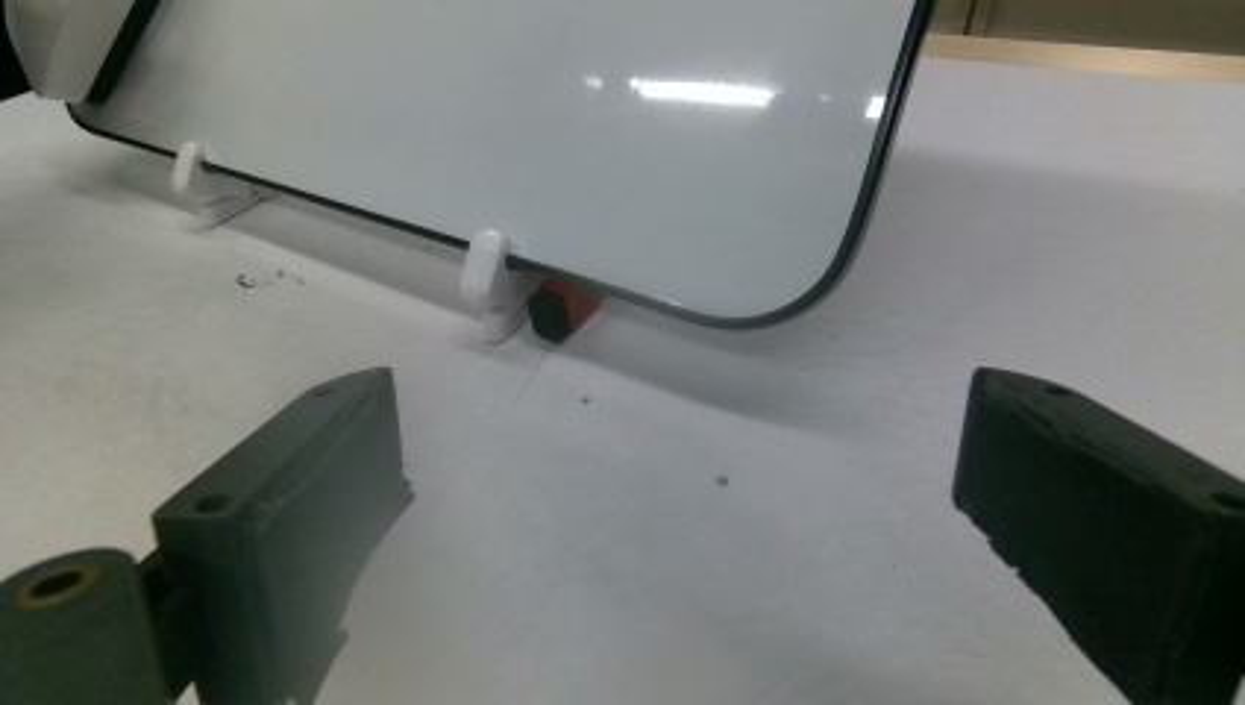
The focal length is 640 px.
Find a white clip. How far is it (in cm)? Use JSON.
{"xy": [494, 286], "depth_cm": 19.2}
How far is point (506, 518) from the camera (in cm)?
16.1
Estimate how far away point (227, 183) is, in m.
0.281
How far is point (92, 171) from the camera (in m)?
0.340
